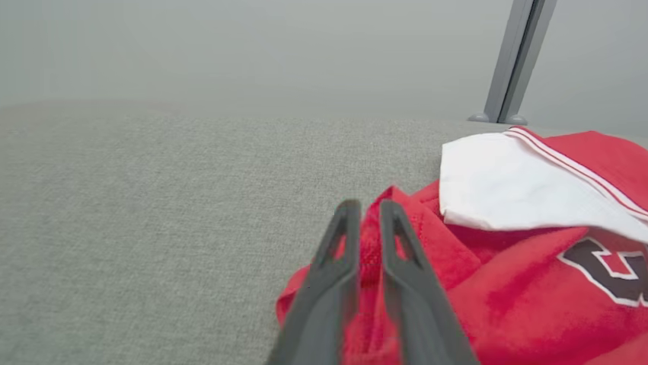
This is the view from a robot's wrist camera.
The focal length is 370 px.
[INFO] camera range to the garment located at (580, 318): 5.5 inches
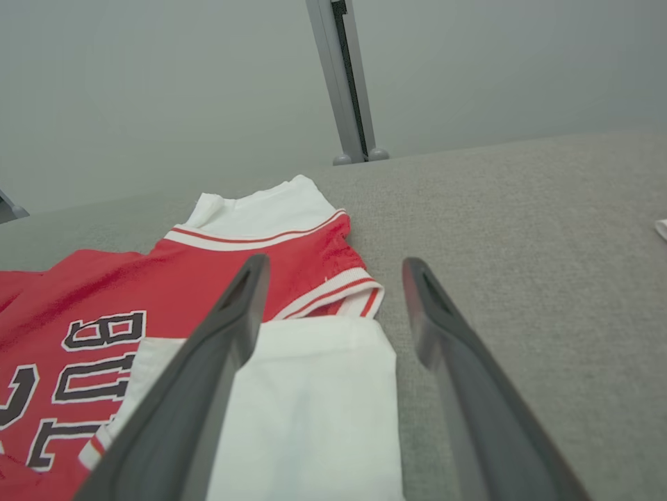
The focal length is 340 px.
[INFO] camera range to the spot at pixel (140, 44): 23.0 inches
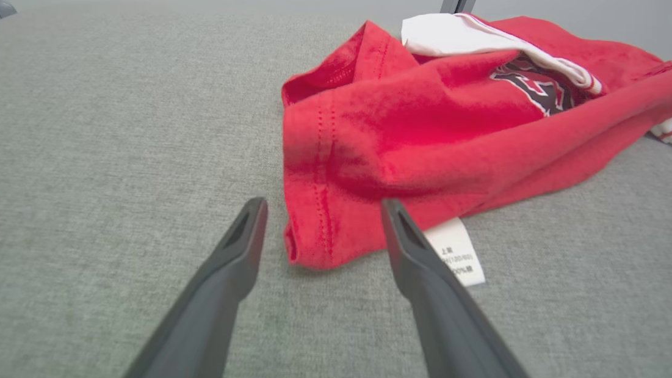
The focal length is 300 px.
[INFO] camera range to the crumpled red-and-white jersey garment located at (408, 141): 5.5 inches
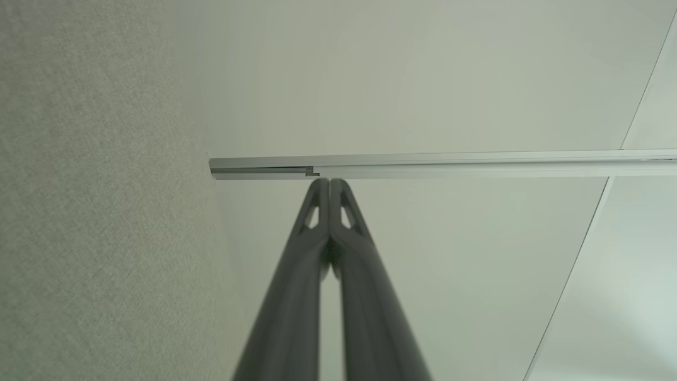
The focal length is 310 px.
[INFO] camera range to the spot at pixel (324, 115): 26.7 inches
